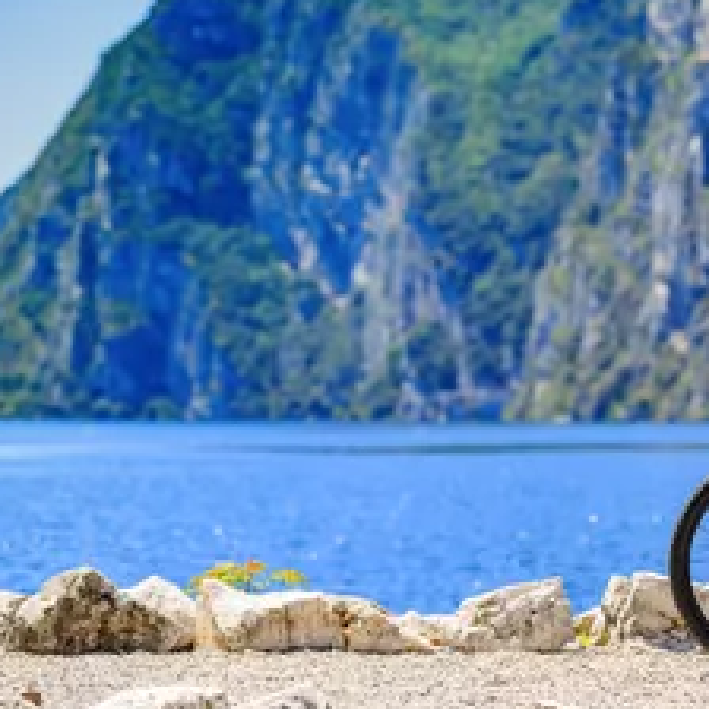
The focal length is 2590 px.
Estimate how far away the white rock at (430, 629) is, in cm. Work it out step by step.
Edges: (399, 622), (454, 627)
True size ≈ 31.2 cm
Size in pixels = √((454 - 399)² + (627 - 622)²) = 55 px
Distance from the camera = focal length × true size / size in pixels = 2590 × 31.2 / 55 = 1469.2 cm
